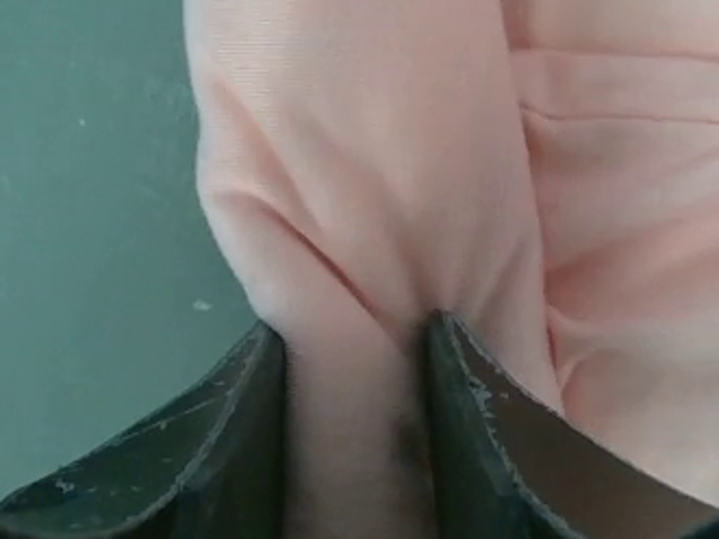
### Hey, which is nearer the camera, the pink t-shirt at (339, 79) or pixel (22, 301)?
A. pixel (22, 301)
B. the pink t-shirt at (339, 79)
B. the pink t-shirt at (339, 79)

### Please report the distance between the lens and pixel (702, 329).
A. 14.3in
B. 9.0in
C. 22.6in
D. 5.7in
D. 5.7in

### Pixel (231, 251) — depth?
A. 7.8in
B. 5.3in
B. 5.3in

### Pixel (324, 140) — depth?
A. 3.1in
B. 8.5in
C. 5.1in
C. 5.1in

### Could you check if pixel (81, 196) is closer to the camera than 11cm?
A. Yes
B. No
B. No

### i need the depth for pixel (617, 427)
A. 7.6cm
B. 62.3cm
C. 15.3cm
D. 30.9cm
C. 15.3cm

